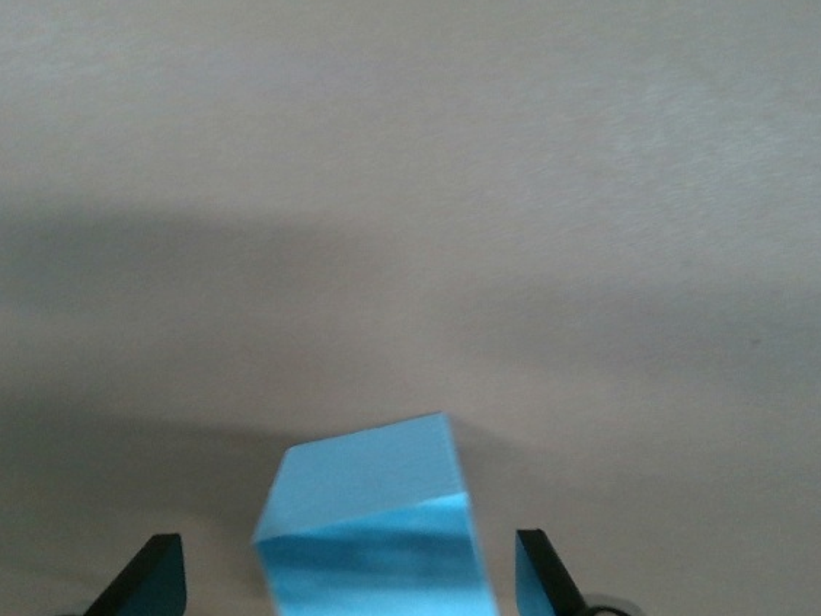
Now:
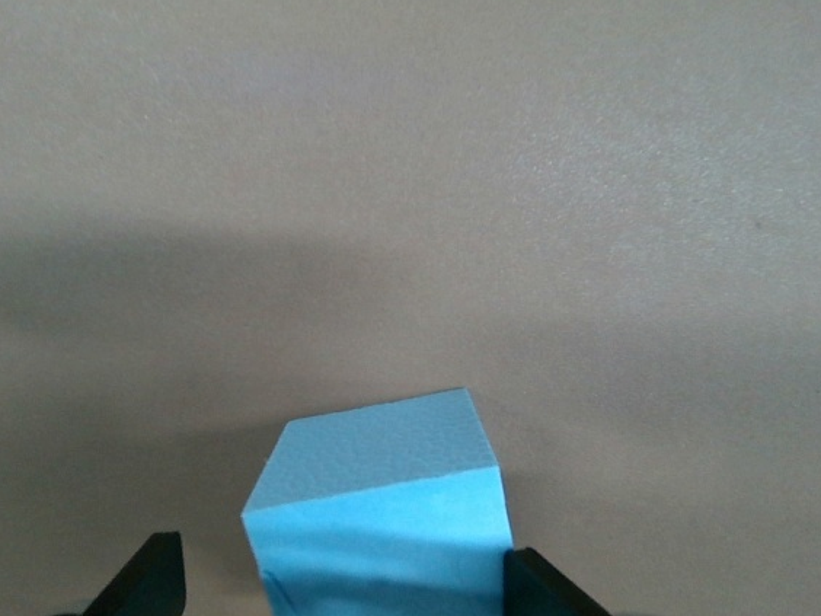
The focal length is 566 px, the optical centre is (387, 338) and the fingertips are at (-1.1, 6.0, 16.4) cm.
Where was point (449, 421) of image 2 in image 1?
[426, 449]
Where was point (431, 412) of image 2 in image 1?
[411, 439]
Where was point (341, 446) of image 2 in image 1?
[335, 473]
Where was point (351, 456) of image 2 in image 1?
[344, 483]
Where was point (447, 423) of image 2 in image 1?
[424, 450]
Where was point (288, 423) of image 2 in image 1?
[290, 448]
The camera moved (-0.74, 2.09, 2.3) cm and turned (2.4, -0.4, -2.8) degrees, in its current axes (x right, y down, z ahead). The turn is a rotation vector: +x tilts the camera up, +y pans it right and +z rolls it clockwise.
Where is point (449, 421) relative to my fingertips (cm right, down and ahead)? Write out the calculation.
Same point in image 1: (426, 449)
Lens distortion: small
With the camera's turn undone = (426, 449) rotated by (-2.4, 0.4, 2.8) degrees = (424, 476)
Disparity in y = 476 - 421 = 55 px
Pixels from centre = 476 - 338 = 138 px
Depth = (focal length × move down - pixels from centre × move ahead) / disparity = (566 × 2.09 - 138 × 2.3) / 55 = (1182.94 - 317.4) / 55 = 865.54 / 55 = 15.7 cm
Right of the camera = (x - centre x) × depth / focal length = (449 - 387) × 15.7 / 566 = 1.7 cm
Down from the camera = (y - centre y) × depth / focal length = (421 - 338) × 15.7 / 566 = 2.3 cm
Offset = (right, down, depth) - fingertips = (1.7, 2.3, 15.7) - (-1.1, 6.0, 16.4) = (2.8, -3.7, -0.7) cm
Between the fingers? no
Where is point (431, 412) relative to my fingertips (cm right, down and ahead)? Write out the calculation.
Same point in image 1: (411, 439)
Lens distortion: small
With the camera's turn undone = (411, 439) rotated by (-2.4, 0.4, 2.8) degrees = (410, 465)
Disparity in y = 465 - 412 = 53 px
Pixels from centre = 465 - 338 = 127 px
Depth = (focal length × move down - pixels from centre × move ahead) / disparity = (566 × 2.09 - 127 × 2.3) / 53 = (1182.94 - 292.1) / 53 = 890.84 / 53 = 16.8 cm
Right of the camera = (x - centre x) × depth / focal length = (431 - 387) × 16.8 / 566 = 1.3 cm
Down from the camera = (y - centre y) × depth / focal length = (412 - 338) × 16.8 / 566 = 2.2 cm
Offset = (right, down, depth) - fingertips = (1.3, 2.2, 16.8) - (-1.1, 6.0, 16.4) = (2.4, -3.8, 0.4) cm
Between the fingers? no
